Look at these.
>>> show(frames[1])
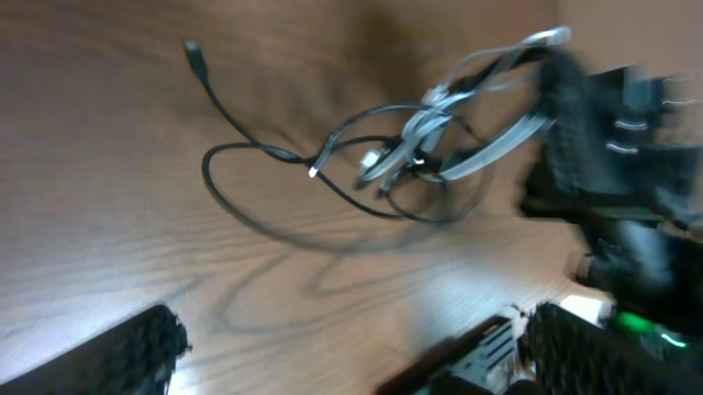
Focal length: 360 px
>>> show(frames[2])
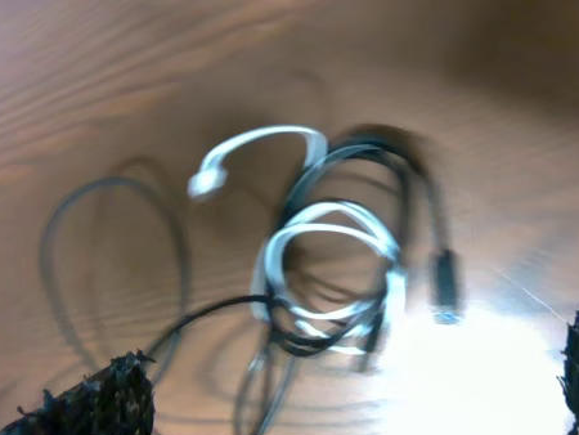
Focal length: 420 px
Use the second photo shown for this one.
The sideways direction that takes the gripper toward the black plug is right.
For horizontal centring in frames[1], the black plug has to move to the right.
